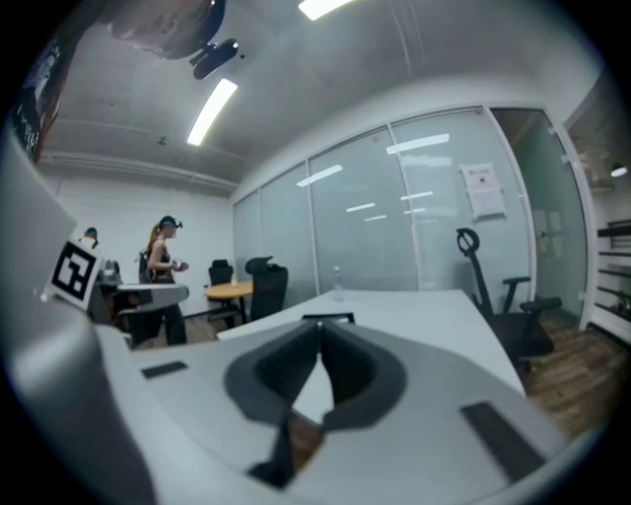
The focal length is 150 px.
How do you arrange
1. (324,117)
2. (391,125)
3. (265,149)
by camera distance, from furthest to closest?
1. (265,149)
2. (324,117)
3. (391,125)

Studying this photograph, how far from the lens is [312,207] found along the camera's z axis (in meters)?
1.784

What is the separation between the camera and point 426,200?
1088 millimetres

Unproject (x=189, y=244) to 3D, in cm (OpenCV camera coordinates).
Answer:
(-264.9, -10.7, 245.9)

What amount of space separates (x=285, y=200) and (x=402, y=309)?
1947mm

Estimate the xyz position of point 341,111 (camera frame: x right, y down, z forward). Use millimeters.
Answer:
(289, -1793, 1508)

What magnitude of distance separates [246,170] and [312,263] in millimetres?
2549

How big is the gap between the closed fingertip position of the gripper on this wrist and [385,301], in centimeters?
89.2

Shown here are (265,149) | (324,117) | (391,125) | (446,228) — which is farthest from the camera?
(265,149)

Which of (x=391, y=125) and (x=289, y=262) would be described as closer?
(x=391, y=125)

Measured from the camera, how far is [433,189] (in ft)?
3.433

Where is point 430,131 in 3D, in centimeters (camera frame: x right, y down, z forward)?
(106.2, -112.8, 98.8)

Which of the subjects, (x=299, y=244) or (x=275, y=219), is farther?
(x=275, y=219)

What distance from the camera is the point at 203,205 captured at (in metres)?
2.725

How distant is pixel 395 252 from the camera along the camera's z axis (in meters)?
1.257

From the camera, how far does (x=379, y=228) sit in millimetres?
1340

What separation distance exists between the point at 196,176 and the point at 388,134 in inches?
127.76

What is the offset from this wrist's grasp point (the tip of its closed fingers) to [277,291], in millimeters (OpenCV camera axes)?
(-305, 261, 951)

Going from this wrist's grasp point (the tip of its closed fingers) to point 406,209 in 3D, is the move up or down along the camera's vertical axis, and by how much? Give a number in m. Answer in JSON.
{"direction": "up", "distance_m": 0.409}

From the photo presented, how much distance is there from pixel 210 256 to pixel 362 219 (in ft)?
10.129

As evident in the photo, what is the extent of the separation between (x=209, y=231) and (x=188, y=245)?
1.740 ft

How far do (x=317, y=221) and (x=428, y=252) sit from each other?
3.941ft

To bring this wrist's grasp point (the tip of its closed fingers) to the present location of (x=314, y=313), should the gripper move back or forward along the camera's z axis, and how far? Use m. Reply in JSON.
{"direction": "forward", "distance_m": 0.686}

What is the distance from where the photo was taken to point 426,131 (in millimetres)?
1010

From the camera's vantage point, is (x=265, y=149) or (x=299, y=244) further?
(x=265, y=149)

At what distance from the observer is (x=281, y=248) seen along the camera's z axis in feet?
6.903

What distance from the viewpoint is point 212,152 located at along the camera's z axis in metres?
2.369
